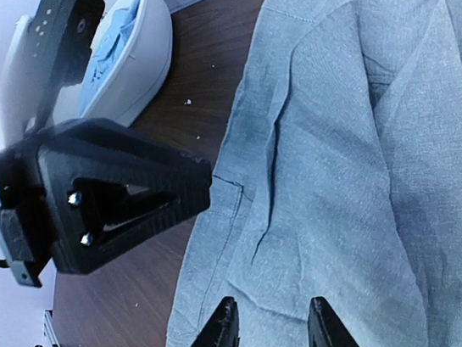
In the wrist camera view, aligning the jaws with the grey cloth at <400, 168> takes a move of 3 inches to the right and 1 inch up.
